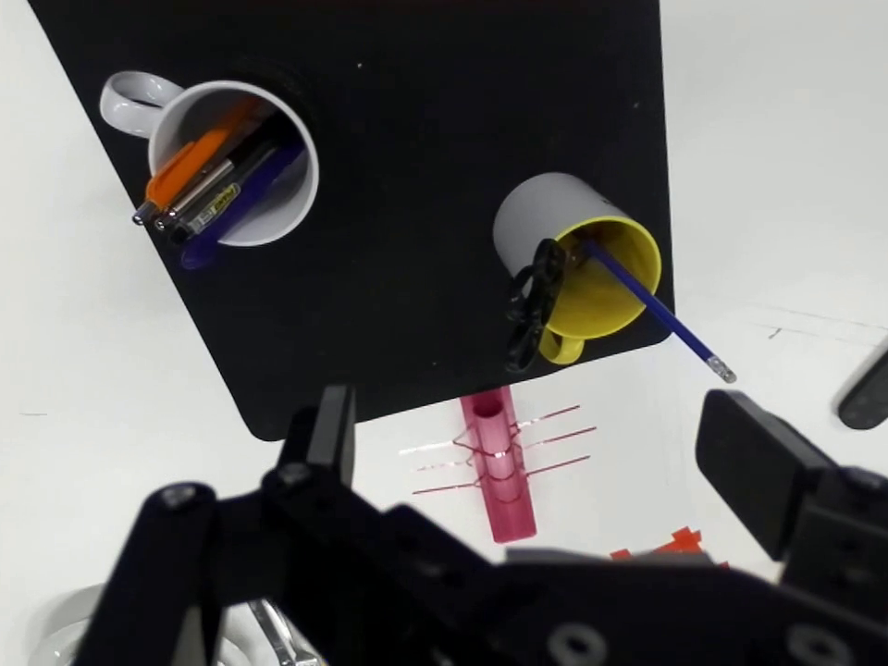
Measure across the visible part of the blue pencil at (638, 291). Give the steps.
Actual span ≈ 12.5 cm
Edges: (584, 240), (734, 380)
Span in the image = √((734 − 584)² + (380 − 240)²) = 205 px
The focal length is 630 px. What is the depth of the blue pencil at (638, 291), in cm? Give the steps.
Distance = focal length × actual span / span in the image = 630 × 12.5 / 205 = 38.4 cm
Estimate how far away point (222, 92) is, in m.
0.362
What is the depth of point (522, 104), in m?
0.423
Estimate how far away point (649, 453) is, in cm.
58.9
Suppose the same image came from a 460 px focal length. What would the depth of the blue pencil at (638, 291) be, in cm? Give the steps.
Distance = focal length × actual span / span in the image = 460 × 12.5 / 205 = 28.0 cm
